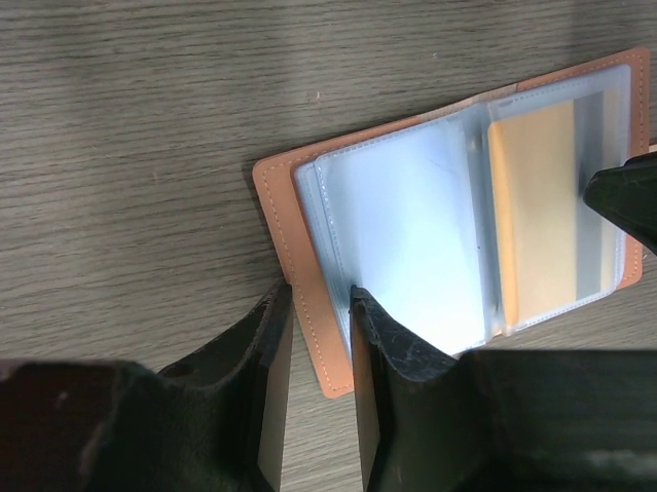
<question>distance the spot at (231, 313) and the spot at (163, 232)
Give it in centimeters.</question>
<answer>They're about 3.8cm apart.</answer>
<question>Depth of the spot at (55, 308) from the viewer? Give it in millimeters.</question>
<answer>Close to 133mm.</answer>
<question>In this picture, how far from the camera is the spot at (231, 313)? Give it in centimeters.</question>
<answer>It's roughly 14.9cm from the lens.</answer>
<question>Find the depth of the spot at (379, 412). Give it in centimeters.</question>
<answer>Looks like 7.0cm.</answer>
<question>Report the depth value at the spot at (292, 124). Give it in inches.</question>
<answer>Roughly 5.3in from the viewpoint.</answer>
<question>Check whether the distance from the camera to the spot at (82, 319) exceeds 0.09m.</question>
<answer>yes</answer>
